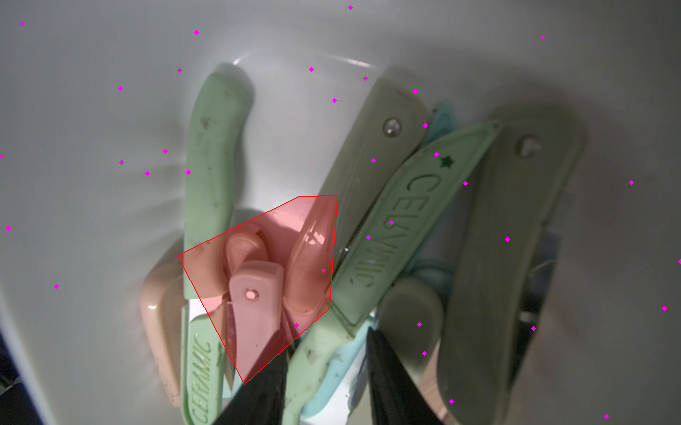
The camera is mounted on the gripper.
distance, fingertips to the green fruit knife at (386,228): 5cm
